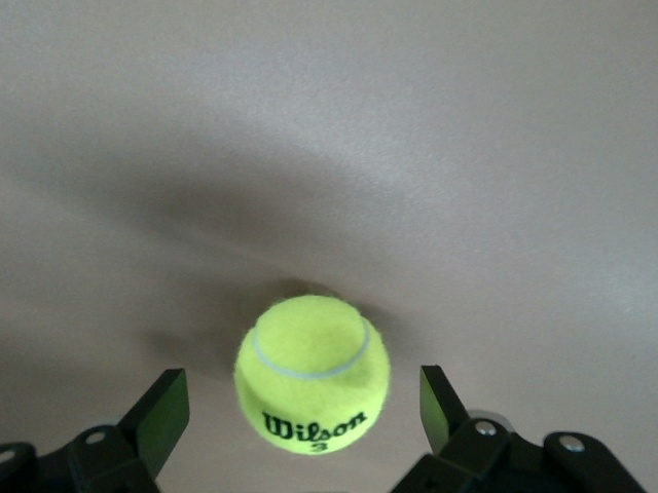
Question: quick q: point (553, 230) under 40 centimeters from the cam?
1) Yes 2) No
Answer: 1) Yes

Question: What's the camera's distance to point (404, 405)?
1) 6.0 centimeters 2) 40.6 centimeters 3) 11.4 centimeters 4) 21.5 centimeters
Answer: 4) 21.5 centimeters

Question: what is distance between point (236, 196) and point (35, 153)
1) 4.7 centimeters 2) 1.3 centimeters 3) 2.5 centimeters 4) 9.1 centimeters
Answer: 4) 9.1 centimeters

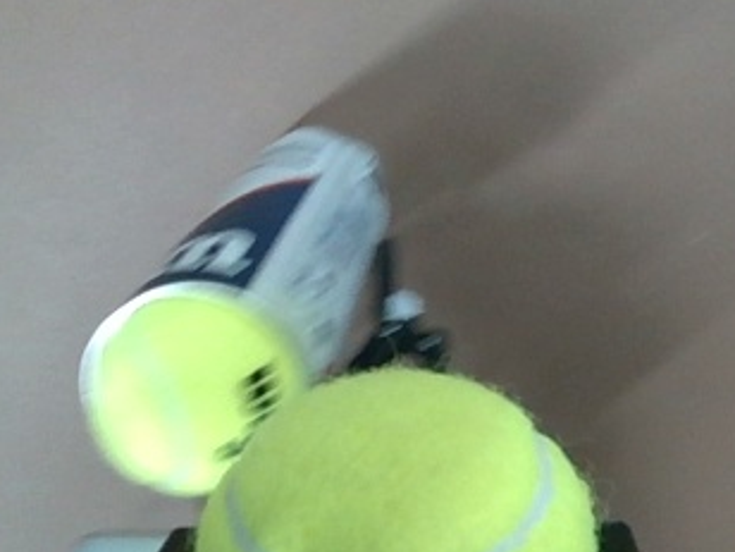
Question: quick q: point (280, 58) under 70 centimeters from the cam?
1) Yes 2) No
Answer: 1) Yes

Question: What's the camera's distance to point (156, 292)?
1) 29.5 centimeters 2) 57.1 centimeters
Answer: 1) 29.5 centimeters

Question: what is distance between point (535, 10) and point (96, 297)
1) 15.9 centimeters 2) 28.5 centimeters
Answer: 2) 28.5 centimeters

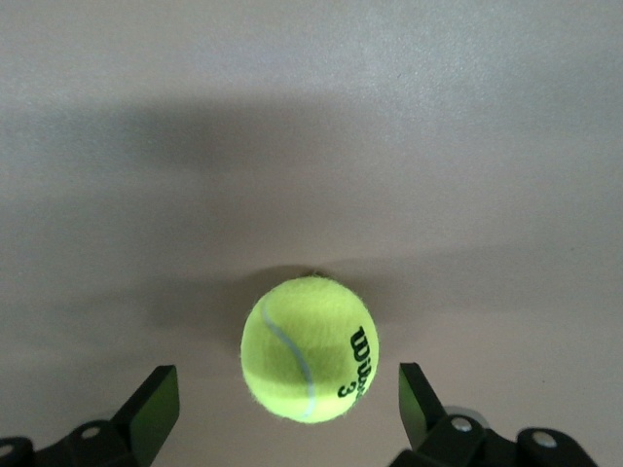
Question: quick q: point (576, 248) under 40 centimeters from the cam?
1) No 2) Yes
Answer: 2) Yes

Question: What's the camera's distance to point (196, 269)?
1) 30.6 centimeters 2) 20.5 centimeters
Answer: 2) 20.5 centimeters

Question: what is distance between point (576, 248) and point (201, 158)
1) 10.9 centimeters 2) 20.7 centimeters 3) 39.3 centimeters
Answer: 2) 20.7 centimeters

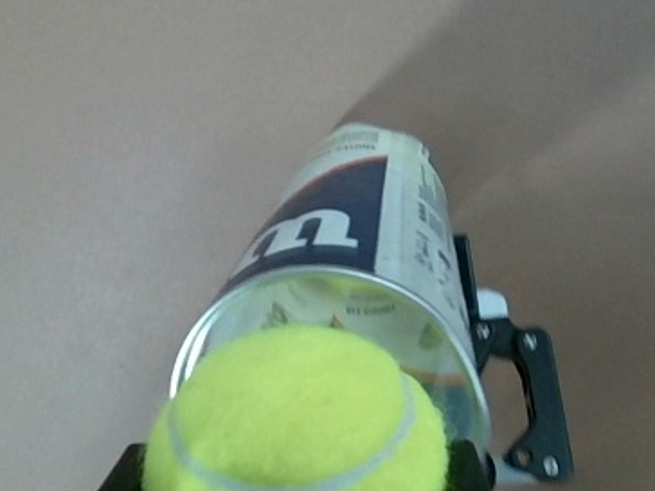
Question: quick q: point (306, 81) under 80 centimeters from the cam?
1) No 2) Yes
Answer: 2) Yes

Question: What's the camera's distance to point (231, 479)?
1) 12.8 centimeters 2) 24.3 centimeters
Answer: 1) 12.8 centimeters

Question: what is distance between point (466, 184) and point (306, 81)
1) 9.5 centimeters 2) 19.6 centimeters 3) 40.5 centimeters 4) 83.6 centimeters
Answer: 1) 9.5 centimeters

